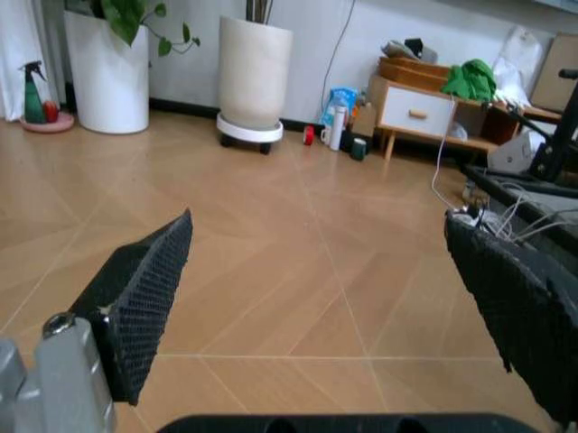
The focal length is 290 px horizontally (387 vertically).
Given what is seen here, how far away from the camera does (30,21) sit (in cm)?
132.4

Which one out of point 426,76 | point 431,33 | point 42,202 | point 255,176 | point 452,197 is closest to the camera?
point 42,202

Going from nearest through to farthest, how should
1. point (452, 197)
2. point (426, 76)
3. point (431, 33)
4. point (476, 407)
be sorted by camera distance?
point (476, 407), point (452, 197), point (426, 76), point (431, 33)

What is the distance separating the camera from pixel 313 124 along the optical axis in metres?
2.091

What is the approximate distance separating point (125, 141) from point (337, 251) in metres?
1.135

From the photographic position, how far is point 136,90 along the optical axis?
4.937ft

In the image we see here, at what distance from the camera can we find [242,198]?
1.199 meters

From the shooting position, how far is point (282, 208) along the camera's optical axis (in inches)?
46.97

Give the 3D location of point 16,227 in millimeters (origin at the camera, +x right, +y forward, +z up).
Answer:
(-787, 839, -20)

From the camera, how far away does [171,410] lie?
0.540m

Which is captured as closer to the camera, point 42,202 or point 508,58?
point 42,202

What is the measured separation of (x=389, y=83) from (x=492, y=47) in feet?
3.011

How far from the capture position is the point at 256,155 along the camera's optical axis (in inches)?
62.78

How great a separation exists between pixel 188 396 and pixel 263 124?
1.198m

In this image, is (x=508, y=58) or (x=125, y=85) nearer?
(x=125, y=85)

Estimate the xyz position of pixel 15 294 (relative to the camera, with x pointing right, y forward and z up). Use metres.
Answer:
(-0.628, 0.668, -0.132)

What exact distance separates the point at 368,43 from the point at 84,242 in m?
1.849

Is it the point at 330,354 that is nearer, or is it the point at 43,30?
the point at 330,354

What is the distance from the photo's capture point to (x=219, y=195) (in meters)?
1.193

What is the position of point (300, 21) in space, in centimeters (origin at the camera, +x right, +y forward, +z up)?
(8.7, 186.8, 95.1)

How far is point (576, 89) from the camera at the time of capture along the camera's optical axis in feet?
4.703

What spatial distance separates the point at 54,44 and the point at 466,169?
2.262 metres

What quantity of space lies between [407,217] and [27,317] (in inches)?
52.49
